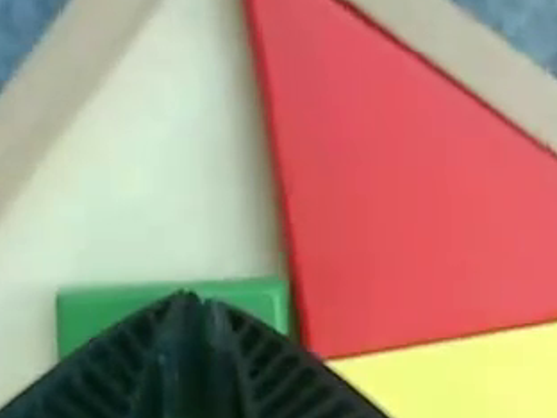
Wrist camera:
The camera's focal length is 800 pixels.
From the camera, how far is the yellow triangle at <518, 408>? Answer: 13.2 centimetres
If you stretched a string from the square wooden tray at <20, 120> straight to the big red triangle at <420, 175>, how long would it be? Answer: 6.4 centimetres
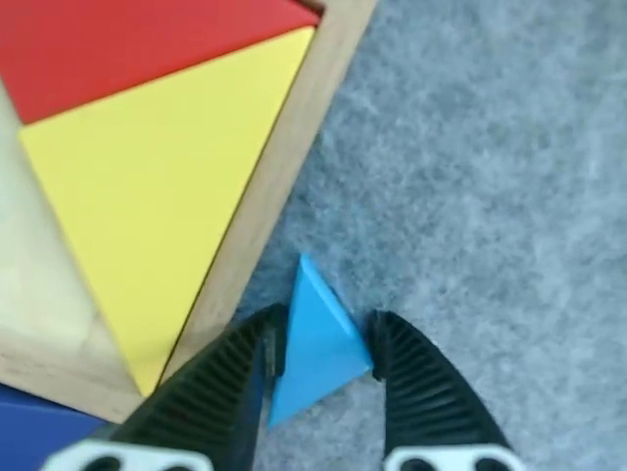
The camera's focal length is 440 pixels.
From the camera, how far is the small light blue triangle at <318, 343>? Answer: 11.0 centimetres
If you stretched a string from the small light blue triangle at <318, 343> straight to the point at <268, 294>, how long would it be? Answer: 2.0 centimetres
